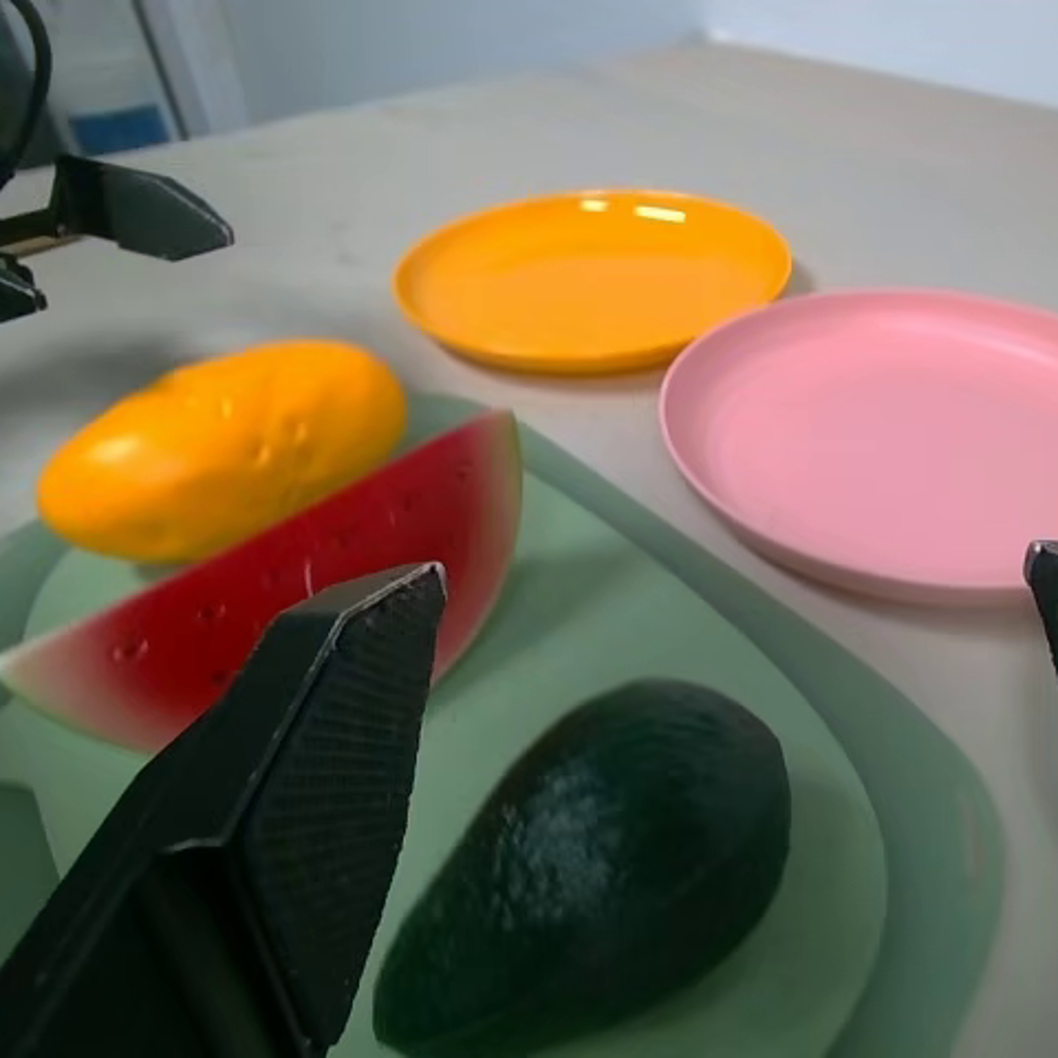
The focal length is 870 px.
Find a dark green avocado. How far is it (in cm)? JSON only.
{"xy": [620, 860], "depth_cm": 14.7}
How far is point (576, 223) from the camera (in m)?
0.523
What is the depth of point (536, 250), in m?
0.506
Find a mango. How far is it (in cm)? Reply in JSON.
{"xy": [234, 441], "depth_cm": 26.4}
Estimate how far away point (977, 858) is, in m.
0.189
